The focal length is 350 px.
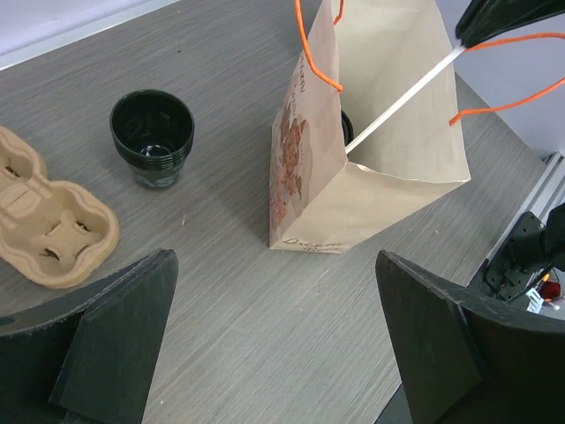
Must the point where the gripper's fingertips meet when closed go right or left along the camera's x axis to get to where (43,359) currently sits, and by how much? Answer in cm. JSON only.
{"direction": "left", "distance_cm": 4.2}

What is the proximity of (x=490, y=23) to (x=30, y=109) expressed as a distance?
547mm

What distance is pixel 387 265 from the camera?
13.4 cm

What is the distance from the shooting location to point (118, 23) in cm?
56.1

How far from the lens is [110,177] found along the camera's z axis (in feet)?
1.548

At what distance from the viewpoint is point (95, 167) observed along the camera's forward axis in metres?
0.471

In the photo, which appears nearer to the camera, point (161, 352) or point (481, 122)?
point (161, 352)

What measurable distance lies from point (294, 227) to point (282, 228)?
3.1 cm

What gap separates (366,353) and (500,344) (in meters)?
0.465

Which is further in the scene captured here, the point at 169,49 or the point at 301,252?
the point at 169,49

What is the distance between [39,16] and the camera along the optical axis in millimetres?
504

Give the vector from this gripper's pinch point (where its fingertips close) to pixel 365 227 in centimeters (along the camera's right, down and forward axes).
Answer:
(9.7, -0.3, 24.8)

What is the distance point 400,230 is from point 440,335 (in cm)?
51.1

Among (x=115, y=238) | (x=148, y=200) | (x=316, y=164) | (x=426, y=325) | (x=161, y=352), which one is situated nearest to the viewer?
(x=426, y=325)

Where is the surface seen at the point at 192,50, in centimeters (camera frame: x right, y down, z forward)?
(-15.4, -27.5, 58.1)

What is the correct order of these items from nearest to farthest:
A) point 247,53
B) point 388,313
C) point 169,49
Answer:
point 388,313 → point 169,49 → point 247,53

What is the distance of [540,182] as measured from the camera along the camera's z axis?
2.367 feet

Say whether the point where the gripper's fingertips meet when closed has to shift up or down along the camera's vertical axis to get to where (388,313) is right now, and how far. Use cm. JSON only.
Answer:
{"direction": "down", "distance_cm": 2.0}

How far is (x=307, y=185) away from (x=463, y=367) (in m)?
0.272

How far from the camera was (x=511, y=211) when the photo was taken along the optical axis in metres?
0.668

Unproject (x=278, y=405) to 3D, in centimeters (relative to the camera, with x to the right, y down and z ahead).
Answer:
(-0.6, 24.3, 43.6)

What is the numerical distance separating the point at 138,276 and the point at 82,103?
49.0 centimetres

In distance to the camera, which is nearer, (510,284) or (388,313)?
(388,313)

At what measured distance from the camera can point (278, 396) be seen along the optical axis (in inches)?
17.29

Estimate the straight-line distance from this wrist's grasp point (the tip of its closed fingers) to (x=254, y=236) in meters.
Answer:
0.356

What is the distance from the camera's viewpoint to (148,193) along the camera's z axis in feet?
1.573

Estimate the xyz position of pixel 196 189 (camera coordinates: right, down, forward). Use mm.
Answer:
(-126, -35, 501)
